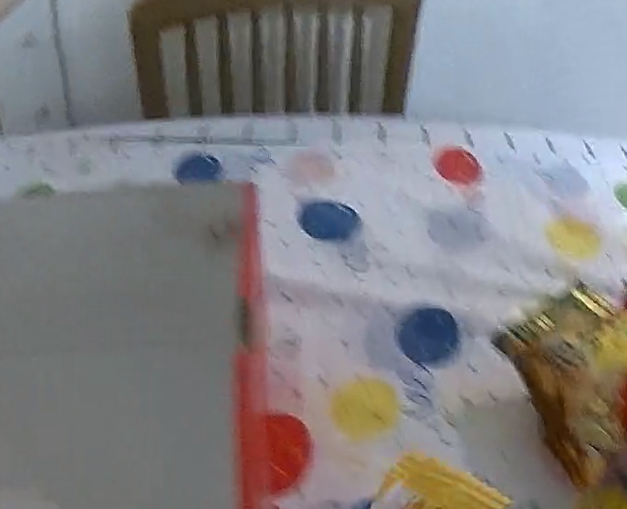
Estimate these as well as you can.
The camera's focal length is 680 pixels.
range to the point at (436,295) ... 42.8 cm.
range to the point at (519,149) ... 58.0 cm.
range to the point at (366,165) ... 55.1 cm.
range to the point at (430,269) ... 44.8 cm.
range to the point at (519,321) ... 40.1 cm.
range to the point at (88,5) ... 113.6 cm.
